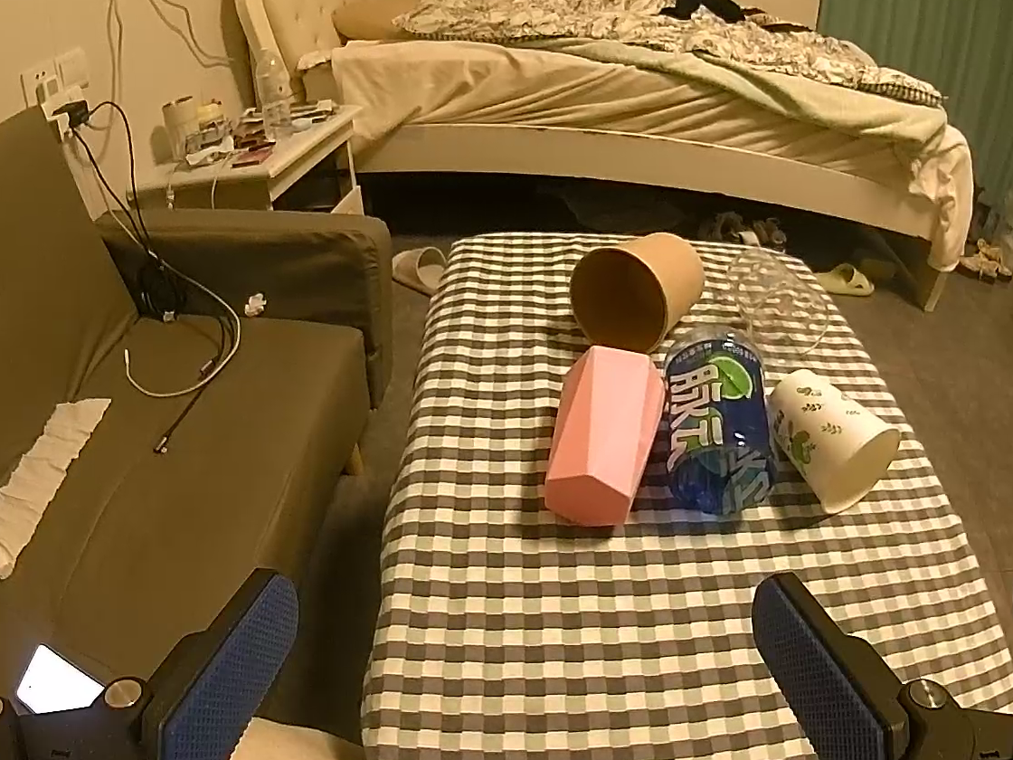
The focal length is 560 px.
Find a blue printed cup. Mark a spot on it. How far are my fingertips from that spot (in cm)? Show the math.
Where the fingertips would meet: pixel (521, 563), depth ~ 13.1 cm
Blue printed cup: pixel (721, 423), depth ~ 29.1 cm
Ahead = object depth - fingertip depth = 29.1 - 13.1 = 16.0 cm
Right of the fingertips ~ 10.9 cm
Down from the fingertips ~ -3.2 cm
Straight-line distance = sqrt(ahead**2 + right**2 + down**2) = sqrt(16.0**2 + 10.9**2 + (-3.2)**2) = 19.6 cm
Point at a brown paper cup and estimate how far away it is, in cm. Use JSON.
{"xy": [639, 292], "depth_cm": 43.5}
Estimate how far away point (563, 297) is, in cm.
48.6
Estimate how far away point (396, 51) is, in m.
1.21
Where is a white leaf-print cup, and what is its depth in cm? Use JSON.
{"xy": [834, 437], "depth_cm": 29.9}
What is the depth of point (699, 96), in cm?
118.1
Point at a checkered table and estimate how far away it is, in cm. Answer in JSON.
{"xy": [590, 704], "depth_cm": 24.6}
